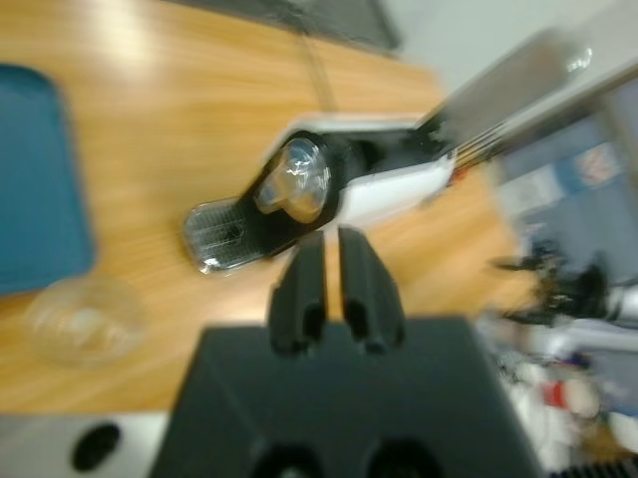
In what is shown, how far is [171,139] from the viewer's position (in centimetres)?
37.6

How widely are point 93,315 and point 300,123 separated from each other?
10.63 inches

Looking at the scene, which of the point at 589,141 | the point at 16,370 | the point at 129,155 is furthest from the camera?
the point at 589,141

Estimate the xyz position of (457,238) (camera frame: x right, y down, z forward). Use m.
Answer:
(0.326, -0.049, 0.735)

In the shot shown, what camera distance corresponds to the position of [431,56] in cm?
225.5

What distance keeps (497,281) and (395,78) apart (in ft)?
1.964

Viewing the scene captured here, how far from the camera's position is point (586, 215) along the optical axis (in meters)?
1.983

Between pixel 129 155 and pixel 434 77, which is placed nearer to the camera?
pixel 129 155

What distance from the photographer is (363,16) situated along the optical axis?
7.294 feet

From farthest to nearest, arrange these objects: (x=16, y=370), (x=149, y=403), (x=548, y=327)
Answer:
(x=548, y=327)
(x=149, y=403)
(x=16, y=370)

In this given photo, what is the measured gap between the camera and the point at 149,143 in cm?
35.8

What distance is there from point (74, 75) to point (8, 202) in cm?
16.6

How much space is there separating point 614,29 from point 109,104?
249.4 cm

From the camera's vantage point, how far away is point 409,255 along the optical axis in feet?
1.980

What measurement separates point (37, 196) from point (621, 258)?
2.782 meters

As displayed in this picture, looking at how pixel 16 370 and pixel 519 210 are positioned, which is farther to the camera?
pixel 519 210

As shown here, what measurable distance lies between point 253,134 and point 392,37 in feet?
8.545

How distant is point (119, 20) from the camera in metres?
0.370

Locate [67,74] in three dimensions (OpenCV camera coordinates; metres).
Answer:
(-0.288, -0.206, 0.320)

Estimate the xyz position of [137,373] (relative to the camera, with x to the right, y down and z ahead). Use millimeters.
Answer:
(-190, 117, 297)

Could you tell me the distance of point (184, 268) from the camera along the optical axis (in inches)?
13.69

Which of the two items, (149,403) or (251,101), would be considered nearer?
(149,403)

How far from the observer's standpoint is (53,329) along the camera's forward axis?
26.8 centimetres
